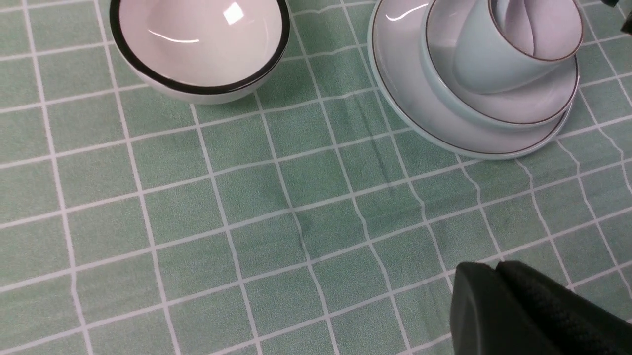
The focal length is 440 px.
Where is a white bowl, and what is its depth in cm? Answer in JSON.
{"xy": [200, 46], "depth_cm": 31.2}
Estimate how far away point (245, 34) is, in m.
0.316
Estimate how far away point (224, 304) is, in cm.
28.9
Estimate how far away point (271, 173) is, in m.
0.323
